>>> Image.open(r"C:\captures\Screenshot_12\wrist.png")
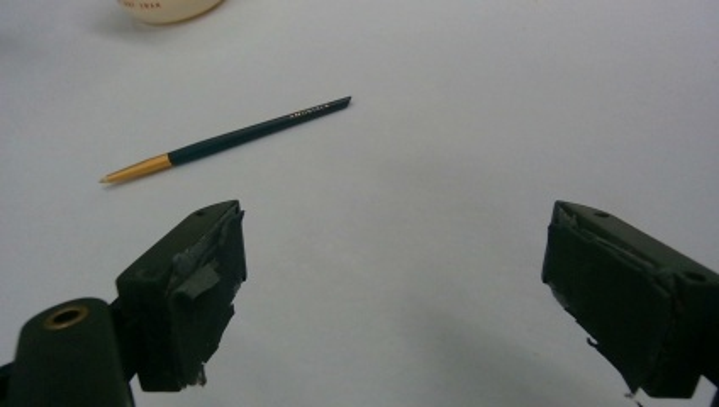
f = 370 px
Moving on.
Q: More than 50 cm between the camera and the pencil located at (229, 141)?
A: no
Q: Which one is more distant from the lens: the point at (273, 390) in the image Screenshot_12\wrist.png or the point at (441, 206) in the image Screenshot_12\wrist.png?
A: the point at (441, 206) in the image Screenshot_12\wrist.png
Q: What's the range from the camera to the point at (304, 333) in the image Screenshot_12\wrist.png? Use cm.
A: approximately 14.3 cm
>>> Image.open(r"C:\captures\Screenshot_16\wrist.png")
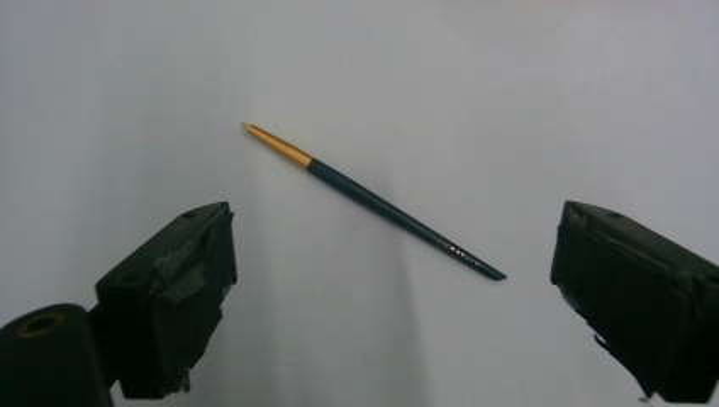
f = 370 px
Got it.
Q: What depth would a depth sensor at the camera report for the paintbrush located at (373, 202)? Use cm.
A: approximately 17.8 cm
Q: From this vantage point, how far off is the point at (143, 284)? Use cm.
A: approximately 6.3 cm
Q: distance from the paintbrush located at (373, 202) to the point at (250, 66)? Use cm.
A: approximately 9.9 cm
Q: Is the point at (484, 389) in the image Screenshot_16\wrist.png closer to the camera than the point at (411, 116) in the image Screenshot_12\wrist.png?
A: yes
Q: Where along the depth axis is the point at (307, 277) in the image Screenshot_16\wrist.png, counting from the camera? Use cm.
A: approximately 16.9 cm
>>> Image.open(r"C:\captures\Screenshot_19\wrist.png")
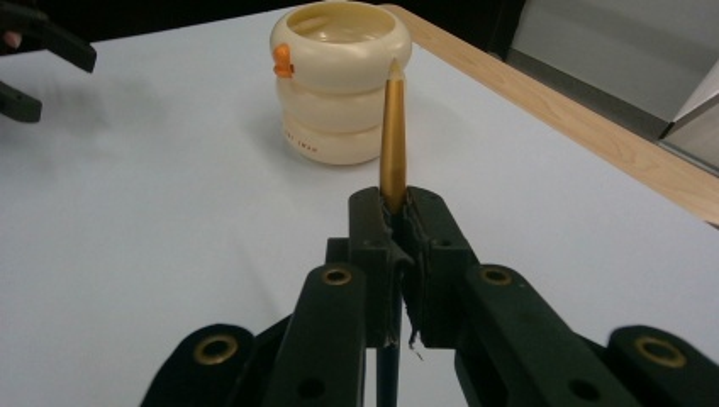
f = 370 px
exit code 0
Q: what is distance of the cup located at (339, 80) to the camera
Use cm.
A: approximately 24.2 cm
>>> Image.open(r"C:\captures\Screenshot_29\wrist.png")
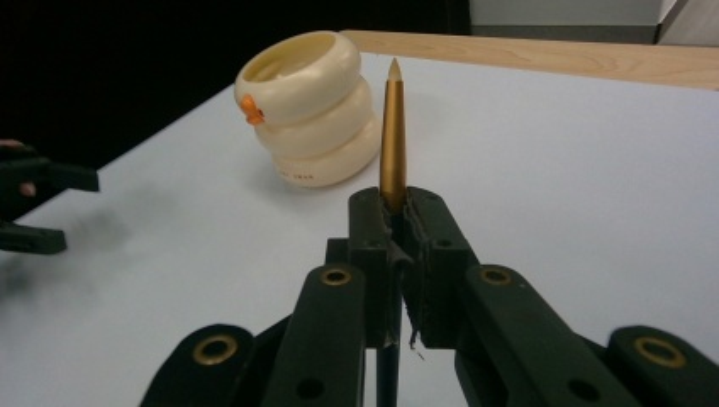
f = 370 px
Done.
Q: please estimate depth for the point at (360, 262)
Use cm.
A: approximately 7.9 cm
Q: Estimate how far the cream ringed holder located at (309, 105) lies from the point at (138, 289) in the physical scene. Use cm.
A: approximately 20.2 cm
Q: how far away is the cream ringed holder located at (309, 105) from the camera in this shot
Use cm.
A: approximately 25.8 cm
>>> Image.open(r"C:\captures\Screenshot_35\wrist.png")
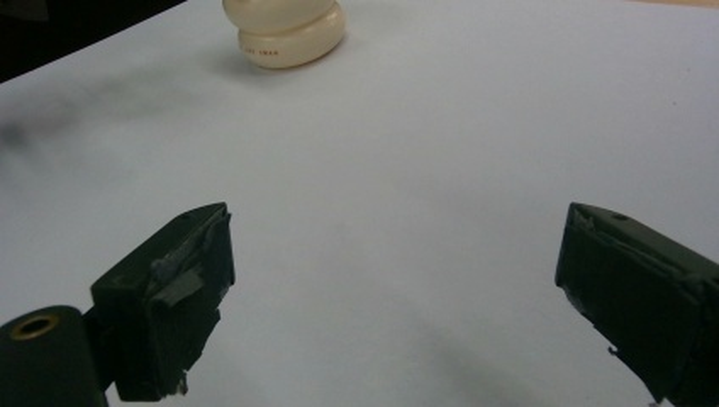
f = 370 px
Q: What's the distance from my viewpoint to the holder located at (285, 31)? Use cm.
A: approximately 30.3 cm
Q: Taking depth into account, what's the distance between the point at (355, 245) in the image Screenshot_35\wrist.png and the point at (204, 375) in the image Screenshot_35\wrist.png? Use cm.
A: approximately 8.8 cm
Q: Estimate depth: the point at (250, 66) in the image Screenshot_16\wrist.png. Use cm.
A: approximately 19.6 cm
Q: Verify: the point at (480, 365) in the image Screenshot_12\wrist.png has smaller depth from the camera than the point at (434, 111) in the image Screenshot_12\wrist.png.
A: yes
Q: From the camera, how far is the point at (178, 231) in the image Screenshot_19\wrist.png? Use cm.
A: approximately 25.2 cm
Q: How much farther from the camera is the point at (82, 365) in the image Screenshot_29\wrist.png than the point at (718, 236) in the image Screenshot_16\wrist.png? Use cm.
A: 5.8 cm
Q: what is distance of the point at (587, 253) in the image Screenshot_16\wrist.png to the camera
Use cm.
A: approximately 8.0 cm
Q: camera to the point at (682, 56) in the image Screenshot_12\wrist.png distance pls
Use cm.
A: approximately 20.7 cm
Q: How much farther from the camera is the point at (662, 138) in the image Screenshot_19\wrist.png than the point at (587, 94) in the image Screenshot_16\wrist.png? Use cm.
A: 121.3 cm
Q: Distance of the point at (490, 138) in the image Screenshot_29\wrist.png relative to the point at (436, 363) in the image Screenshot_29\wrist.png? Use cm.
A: approximately 18.5 cm
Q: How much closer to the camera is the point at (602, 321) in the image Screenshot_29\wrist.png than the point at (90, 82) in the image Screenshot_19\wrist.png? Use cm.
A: 20.1 cm
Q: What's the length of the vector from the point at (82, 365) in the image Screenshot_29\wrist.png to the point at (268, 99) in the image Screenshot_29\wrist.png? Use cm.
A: approximately 22.8 cm
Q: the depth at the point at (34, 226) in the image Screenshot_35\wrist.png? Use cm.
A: approximately 24.7 cm
